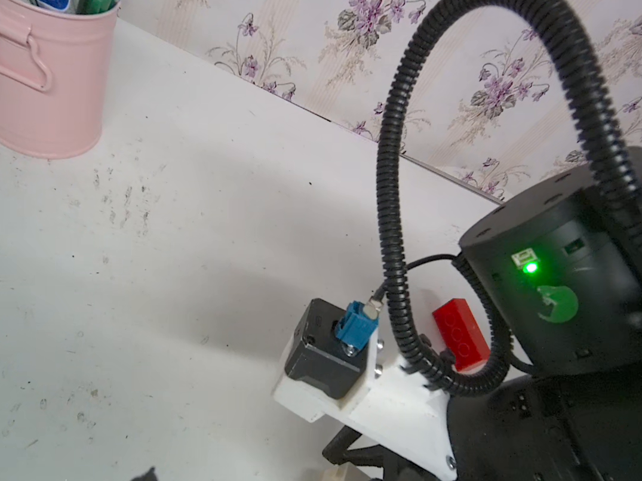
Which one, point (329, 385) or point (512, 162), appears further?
point (512, 162)

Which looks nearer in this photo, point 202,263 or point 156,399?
point 156,399

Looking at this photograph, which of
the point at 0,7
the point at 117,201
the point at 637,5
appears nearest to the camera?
the point at 0,7

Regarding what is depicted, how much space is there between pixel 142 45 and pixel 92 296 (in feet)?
1.038

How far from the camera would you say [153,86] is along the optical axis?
1.387ft

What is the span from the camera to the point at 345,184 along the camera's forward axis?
51.3cm

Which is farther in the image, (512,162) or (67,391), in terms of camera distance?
(512,162)

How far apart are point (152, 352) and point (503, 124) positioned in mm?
626

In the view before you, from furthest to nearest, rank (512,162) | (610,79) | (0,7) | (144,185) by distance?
(512,162), (610,79), (144,185), (0,7)

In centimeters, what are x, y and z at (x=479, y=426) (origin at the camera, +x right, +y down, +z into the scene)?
(7.8, 8.8, 20.5)

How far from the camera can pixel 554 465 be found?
7.04 inches

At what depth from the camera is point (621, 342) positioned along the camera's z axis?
16.0 cm

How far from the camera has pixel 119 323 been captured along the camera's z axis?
0.264 metres

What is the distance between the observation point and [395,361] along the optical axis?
0.201 m

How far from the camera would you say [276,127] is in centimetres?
50.2

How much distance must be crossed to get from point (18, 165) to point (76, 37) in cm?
10.9

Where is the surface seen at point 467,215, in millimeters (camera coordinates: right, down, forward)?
(216, -33, 637)

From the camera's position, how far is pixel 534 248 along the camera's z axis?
166mm

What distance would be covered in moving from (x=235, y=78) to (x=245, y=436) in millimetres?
412

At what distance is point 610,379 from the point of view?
0.566ft

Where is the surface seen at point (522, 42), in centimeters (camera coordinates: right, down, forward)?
(26.7, -24.7, 59.0)

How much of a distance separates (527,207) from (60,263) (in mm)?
283

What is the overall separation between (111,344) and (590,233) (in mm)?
265
